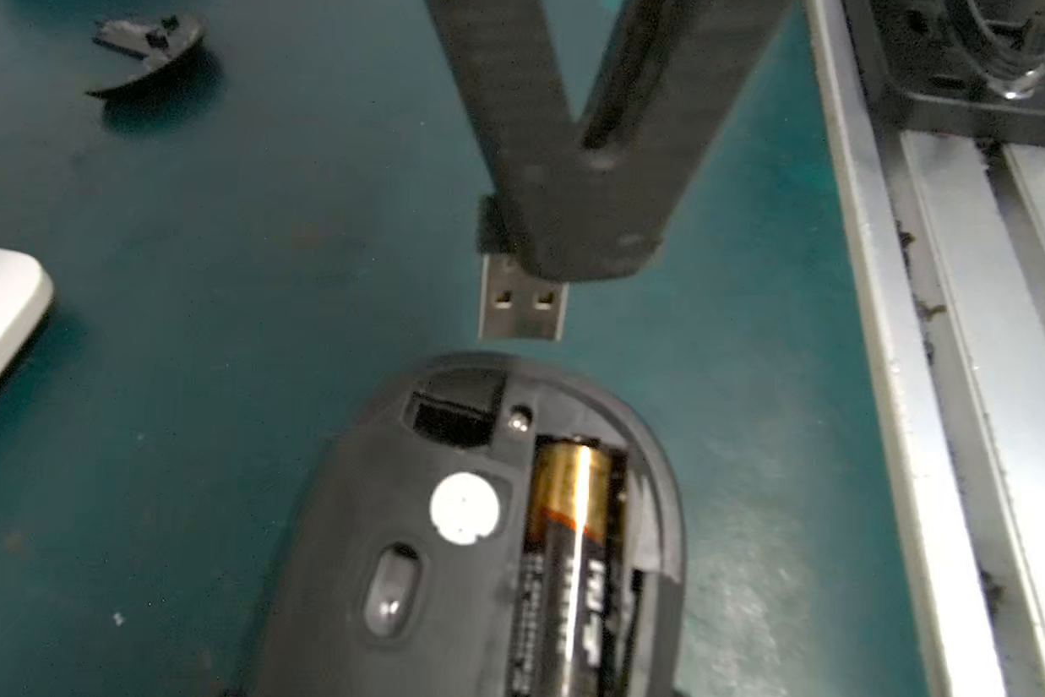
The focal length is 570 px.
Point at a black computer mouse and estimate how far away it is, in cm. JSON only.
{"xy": [459, 614], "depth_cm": 7.2}
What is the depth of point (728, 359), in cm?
13.8
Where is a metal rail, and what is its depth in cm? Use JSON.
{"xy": [958, 436], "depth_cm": 12.9}
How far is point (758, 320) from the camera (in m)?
0.144
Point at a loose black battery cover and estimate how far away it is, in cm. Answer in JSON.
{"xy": [151, 51], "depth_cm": 20.6}
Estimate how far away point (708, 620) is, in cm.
10.7
